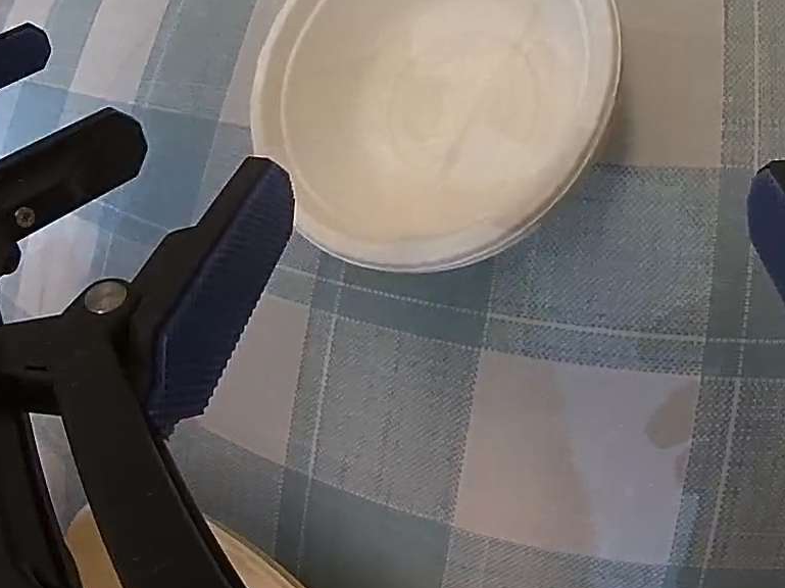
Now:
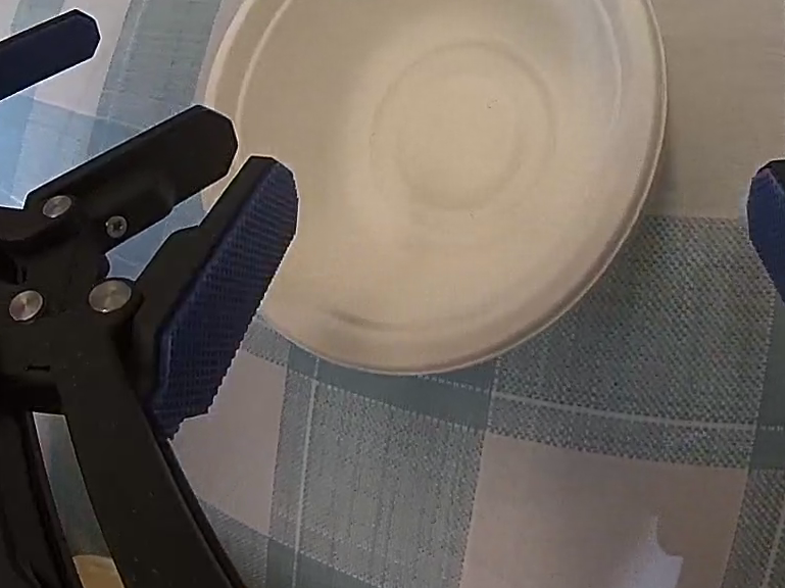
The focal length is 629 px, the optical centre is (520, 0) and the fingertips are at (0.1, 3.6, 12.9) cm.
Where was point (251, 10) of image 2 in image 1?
[291, 11]
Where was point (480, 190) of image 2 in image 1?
[474, 146]
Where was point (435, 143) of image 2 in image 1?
[437, 111]
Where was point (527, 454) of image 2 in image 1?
[515, 367]
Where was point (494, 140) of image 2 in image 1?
[486, 108]
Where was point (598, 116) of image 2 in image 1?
[568, 90]
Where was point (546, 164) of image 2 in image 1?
[524, 125]
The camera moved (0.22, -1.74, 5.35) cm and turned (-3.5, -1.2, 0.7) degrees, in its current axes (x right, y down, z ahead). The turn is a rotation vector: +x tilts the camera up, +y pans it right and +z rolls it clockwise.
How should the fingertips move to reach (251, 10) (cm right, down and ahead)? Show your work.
Same point in image 1: (291, 11)
Lens distortion: too large to triangulate
Depth ≈ 19.7 cm
Right of the camera ≈ -9.0 cm
Down from the camera ≈ 0.3 cm
Offset = (right, down, depth) − fingertips = (-9.0, 0.3, 19.7) − (0.1, 3.6, 12.9) = (-9.1, -3.3, 6.8) cm
Is that point where the fingertips would close? no
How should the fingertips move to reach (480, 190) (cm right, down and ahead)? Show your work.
Same point in image 1: (474, 146)
Lens distortion: small
Without the rotation = (474, 146) rotated by (3.5, 1.2, -0.7) degrees = (489, 106)
Shift in y = 106 − 190 = -84 px
Pixels from centre = 106 − 0 = 106 px
Depth = (focal length × move down − pixels from centre × move ahead) / shift = (629 × (-1.74) − 106 × 5.35) / (-84) = (-1094.46 − 567.1) / (-84) = -1661.56 / (-84) = 19.8 cm
Right of the camera ≈ -1.3 cm
Down from the camera ≈ 6.2 cm
Offset = (right, down, depth) − fingertips = (-1.3, 6.2, 19.8) − (0.1, 3.6, 12.9) = (-1.4, 2.6, 6.9) cm
Is that point where the fingertips would close? no
